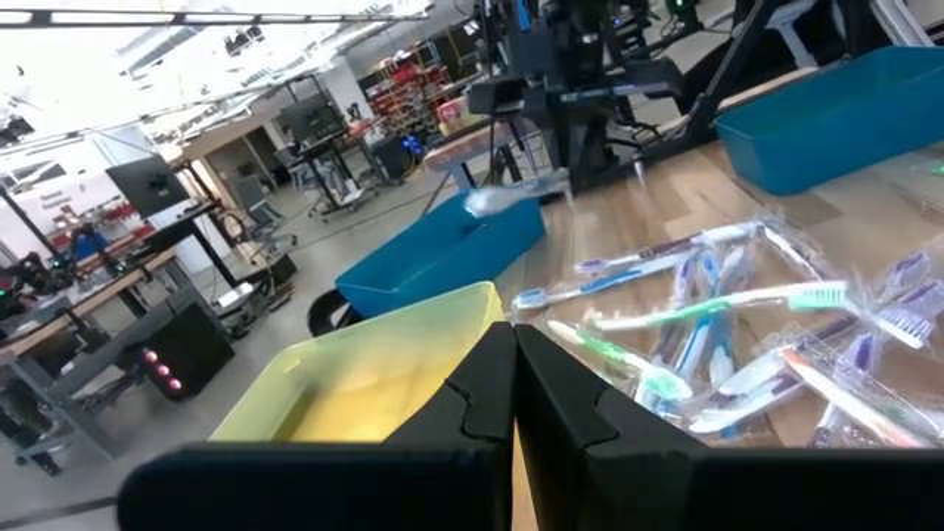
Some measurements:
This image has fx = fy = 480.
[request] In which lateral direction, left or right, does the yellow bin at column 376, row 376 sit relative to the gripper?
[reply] left
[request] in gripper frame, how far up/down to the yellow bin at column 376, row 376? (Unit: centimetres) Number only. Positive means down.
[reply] 22.9
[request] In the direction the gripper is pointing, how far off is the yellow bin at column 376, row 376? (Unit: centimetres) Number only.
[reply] 34.8
